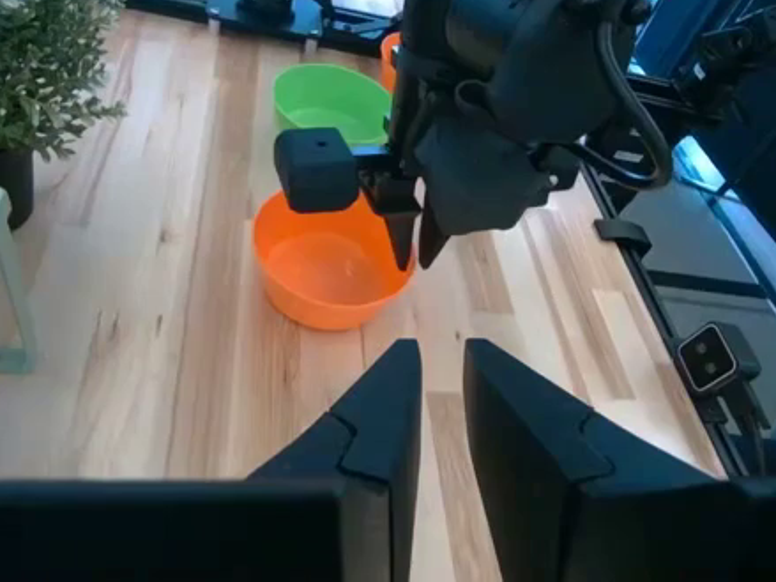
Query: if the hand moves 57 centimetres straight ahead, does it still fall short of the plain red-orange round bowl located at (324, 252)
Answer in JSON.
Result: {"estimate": false}
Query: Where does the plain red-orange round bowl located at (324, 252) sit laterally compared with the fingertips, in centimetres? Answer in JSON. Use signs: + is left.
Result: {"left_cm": 6.6}
